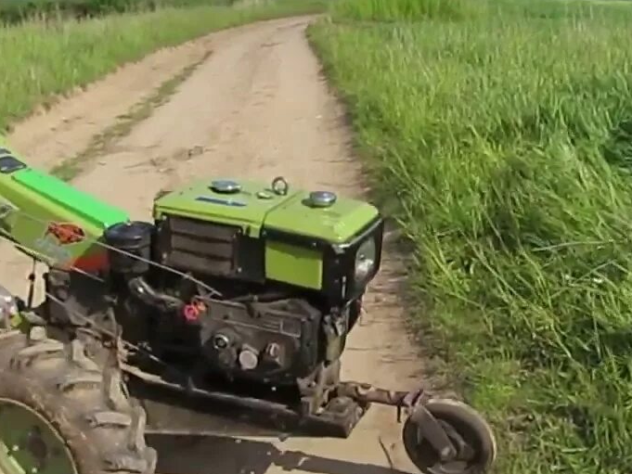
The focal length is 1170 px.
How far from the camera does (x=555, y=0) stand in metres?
46.6

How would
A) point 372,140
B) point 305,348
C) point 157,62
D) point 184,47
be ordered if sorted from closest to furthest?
point 305,348
point 372,140
point 157,62
point 184,47

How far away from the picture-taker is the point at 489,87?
10.2 meters

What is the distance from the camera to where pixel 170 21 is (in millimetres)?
30744

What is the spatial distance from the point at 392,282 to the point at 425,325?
818 millimetres

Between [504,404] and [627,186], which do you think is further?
[627,186]

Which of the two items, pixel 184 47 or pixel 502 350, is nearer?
pixel 502 350

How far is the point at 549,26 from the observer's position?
16208 millimetres

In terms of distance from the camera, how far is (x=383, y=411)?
4998 mm

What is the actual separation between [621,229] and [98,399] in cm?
285

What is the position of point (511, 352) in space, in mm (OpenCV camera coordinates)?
(863, 507, 5107)

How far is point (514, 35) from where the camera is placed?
15.2 metres

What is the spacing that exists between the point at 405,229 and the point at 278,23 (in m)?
33.7

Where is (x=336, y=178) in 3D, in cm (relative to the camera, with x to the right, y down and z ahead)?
(17, -48, 962)

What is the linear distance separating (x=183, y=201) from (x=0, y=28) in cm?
1975

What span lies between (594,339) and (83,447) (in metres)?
2.17

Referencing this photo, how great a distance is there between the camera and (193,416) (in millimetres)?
4181

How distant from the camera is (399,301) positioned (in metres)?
6.26

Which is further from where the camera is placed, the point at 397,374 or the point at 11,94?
the point at 11,94

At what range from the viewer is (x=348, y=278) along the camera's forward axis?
3842 millimetres

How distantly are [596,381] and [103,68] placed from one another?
50.6 ft

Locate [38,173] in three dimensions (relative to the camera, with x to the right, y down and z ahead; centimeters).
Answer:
(-102, -23, 438)

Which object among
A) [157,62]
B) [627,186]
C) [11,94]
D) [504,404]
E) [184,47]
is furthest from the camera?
[184,47]
